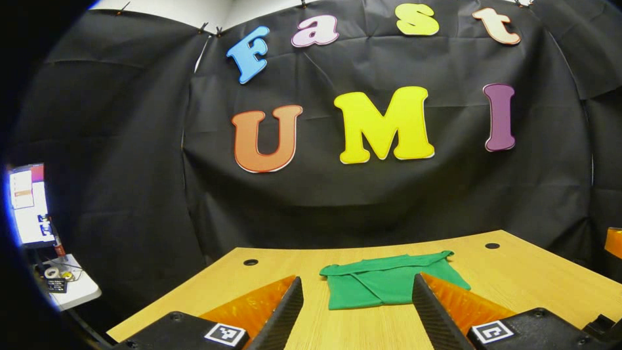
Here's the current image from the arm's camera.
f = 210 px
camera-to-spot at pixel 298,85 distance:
78.3 centimetres
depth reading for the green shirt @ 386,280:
45.6 centimetres
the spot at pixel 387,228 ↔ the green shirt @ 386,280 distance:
29.3 centimetres
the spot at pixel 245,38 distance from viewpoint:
82.0 centimetres
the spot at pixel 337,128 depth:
75.4 centimetres
